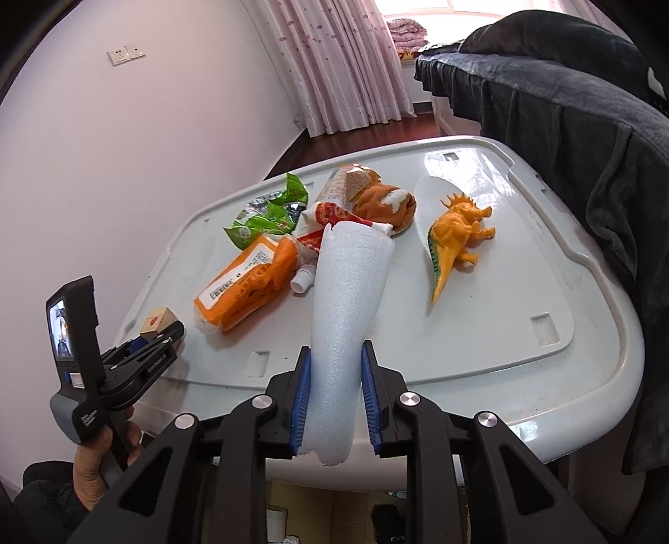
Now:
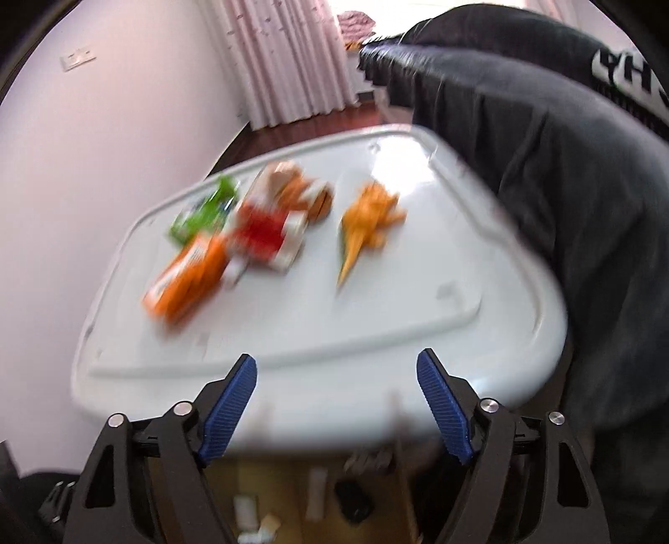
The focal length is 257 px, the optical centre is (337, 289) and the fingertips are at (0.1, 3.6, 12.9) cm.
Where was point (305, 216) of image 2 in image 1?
[390, 223]
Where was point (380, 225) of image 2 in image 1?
[470, 241]
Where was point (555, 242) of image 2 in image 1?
[637, 271]
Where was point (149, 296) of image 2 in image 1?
[202, 299]
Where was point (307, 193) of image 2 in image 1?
[389, 198]
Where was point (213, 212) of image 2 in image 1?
[280, 213]
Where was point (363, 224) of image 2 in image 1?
[456, 238]
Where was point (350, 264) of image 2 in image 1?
[443, 282]
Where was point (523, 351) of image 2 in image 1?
[608, 388]
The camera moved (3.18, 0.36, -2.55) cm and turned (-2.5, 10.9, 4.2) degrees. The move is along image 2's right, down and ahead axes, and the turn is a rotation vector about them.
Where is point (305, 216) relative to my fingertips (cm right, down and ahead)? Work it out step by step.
In image 1: (390, 223)
Lens distortion: too large to triangulate
Estimated depth ≈ 25.9 cm
Right of the camera ≈ -3.4 cm
Down from the camera ≈ -7.6 cm
From the fingertips = (right, down, depth) − fingertips = (-3.4, -7.6, 25.9) − (0.1, 3.6, 12.9) = (-3.5, -11.2, 13.0) cm
Between the fingers? no
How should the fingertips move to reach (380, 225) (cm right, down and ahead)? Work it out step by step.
In image 1: (470, 241)
Lens distortion: too large to triangulate
Estimated depth ≈ 24.8 cm
Right of the camera = (x − centre x) × depth / focal length = (380 − 337) × 24.8 / 257 = 4.1 cm
Down from the camera = (y − centre y) × depth / focal length = (225 − 289) × 24.8 / 257 = -6.2 cm
From the fingertips = (right, down, depth) − fingertips = (4.1, -6.2, 24.8) − (0.1, 3.6, 12.9) = (4.0, -9.8, 11.9) cm
Between the fingers? no
